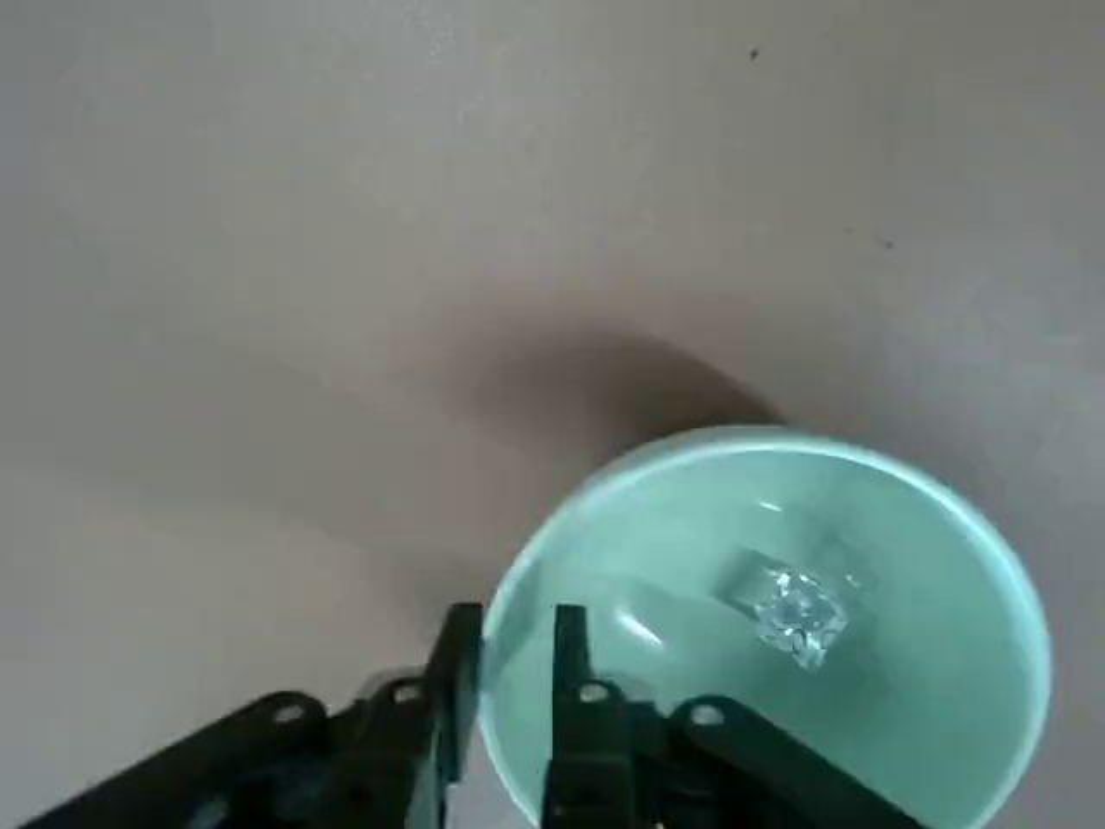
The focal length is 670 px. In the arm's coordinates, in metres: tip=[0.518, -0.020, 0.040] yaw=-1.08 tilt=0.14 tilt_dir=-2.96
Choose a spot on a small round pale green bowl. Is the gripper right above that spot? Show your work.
Small round pale green bowl: pixel (926, 700)
Going straight down, the gripper lands at: (520, 637)
Gap right in the picture ~ 0.100 m
Gap up in the picture ~ -0.021 m
Picture right, in the arm's axes = (cos(yaw), sin(yaw)) = (cos(-1.08), sin(-1.08)) = (0.471, -0.882)
Picture up, in the arm's axes = (-sin(yaw), cos(yaw)) = (0.882, 0.471)
Move = gap right * picture right + gap up * picture up = 0.100 * (0.471, -0.882) + (-0.021) * (0.882, 0.471) = (0.029, -0.098) m
Target = tip + move = (0.518, -0.020) + (0.029, -0.098) = (0.547, -0.118) m
Length of the move = sqrt(0.029**2 + (-0.098)**2) = 0.102 m
Lined up (within 0.02 m)? 0.102 >= 0.02, so no
